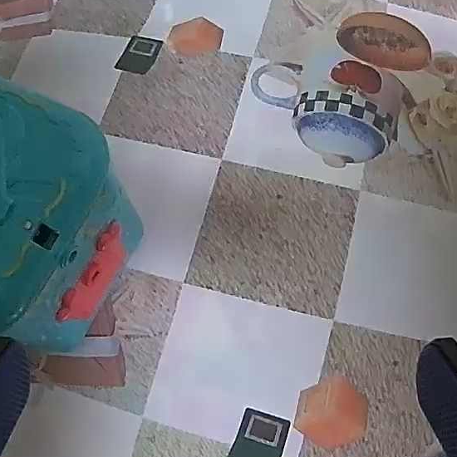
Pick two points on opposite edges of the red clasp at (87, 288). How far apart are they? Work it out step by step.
Actual size ≈ 3.9 cm
Edges: (70, 319), (120, 232)
Size in the image = √((120 − 70)² + (319 − 232)²) = 100 px
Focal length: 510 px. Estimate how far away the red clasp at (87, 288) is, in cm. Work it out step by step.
Distance = focal length × actual size ÷ size in the image = 510 × 3.9 ÷ 100 = 19.9 cm
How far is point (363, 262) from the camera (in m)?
0.219
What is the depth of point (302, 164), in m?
0.239
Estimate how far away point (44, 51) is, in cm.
28.0
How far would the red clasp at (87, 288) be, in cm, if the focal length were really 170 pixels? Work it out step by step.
Distance = focal length × actual size ÷ size in the image = 170 × 3.9 ÷ 100 = 6.6 cm
